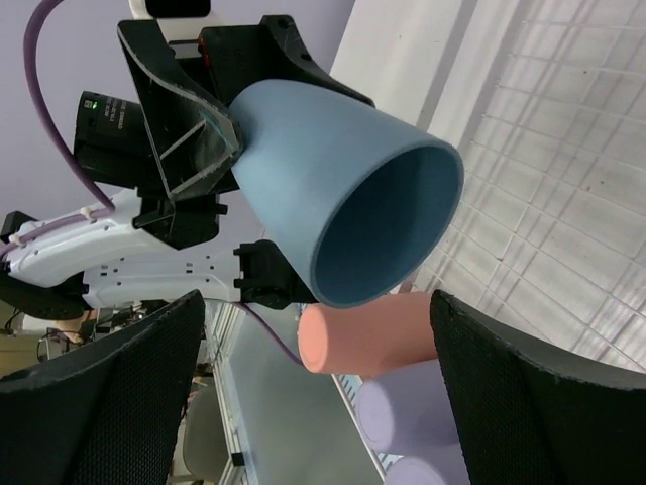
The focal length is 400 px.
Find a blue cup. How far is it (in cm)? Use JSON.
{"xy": [355, 157], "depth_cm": 13.5}
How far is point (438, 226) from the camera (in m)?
0.170
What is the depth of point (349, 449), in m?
0.523
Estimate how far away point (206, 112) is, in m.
0.180
